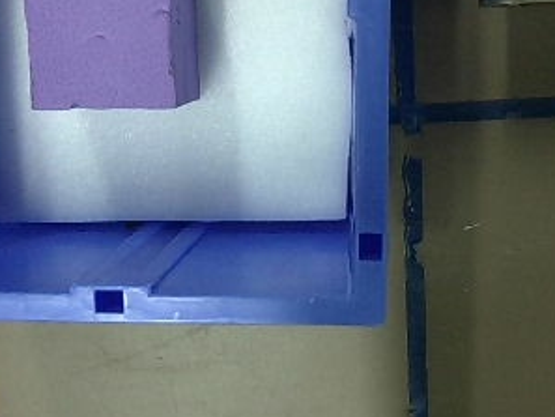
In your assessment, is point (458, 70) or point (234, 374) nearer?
point (458, 70)

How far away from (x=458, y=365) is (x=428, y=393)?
22 millimetres

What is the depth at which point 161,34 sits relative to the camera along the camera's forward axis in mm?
348

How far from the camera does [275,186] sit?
0.412m

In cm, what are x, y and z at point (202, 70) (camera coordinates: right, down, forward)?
(-3.5, -6.5, 40.8)

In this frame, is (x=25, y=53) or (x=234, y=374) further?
(x=234, y=374)

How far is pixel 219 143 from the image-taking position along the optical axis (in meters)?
0.412

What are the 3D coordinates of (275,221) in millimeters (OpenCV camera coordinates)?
(-1, 6, 416)

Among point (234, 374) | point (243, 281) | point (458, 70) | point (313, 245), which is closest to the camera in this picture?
point (243, 281)

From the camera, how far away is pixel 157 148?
415 mm

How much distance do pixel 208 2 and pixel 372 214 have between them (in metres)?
0.150

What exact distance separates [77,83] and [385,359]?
0.216 m

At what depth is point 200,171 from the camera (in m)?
0.414

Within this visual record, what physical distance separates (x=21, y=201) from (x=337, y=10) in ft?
0.578

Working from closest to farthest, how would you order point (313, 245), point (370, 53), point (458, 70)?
point (370, 53), point (313, 245), point (458, 70)

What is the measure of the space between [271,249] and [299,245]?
1.3 centimetres

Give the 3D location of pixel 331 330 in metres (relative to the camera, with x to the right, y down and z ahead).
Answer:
(0.029, 0.064, 0.456)

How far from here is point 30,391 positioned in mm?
478

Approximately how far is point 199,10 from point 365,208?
5.83 inches

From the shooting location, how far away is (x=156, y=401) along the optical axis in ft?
1.548

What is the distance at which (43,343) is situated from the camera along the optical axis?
47.2cm

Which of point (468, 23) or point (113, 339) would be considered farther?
point (113, 339)

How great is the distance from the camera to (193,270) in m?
0.353
